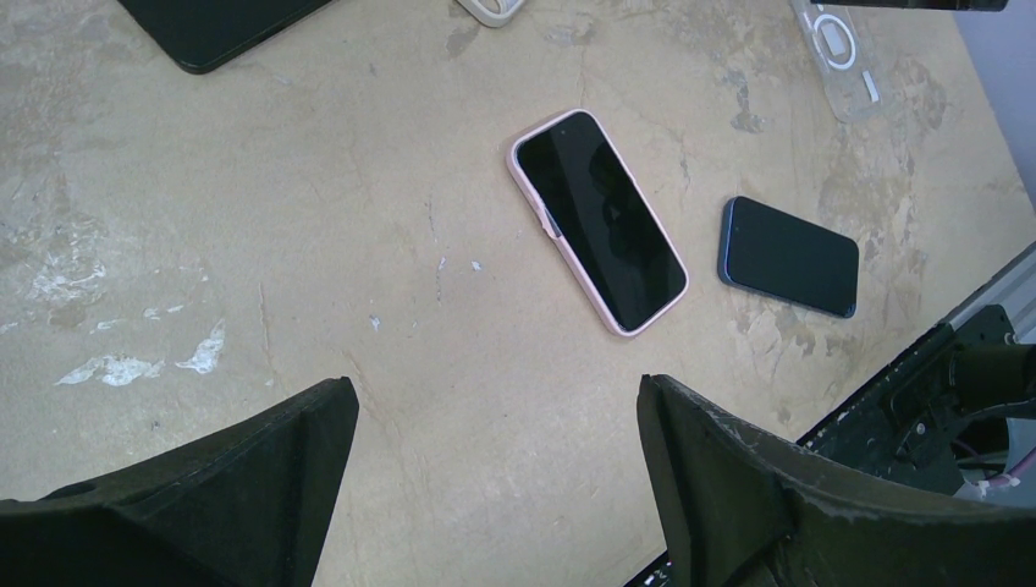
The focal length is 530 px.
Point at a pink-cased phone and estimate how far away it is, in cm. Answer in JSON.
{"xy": [599, 220], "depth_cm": 35.5}
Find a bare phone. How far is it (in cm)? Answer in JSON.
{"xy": [787, 257], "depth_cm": 42.0}
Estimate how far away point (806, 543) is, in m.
0.06
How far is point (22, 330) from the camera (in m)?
0.24
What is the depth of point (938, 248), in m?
0.51
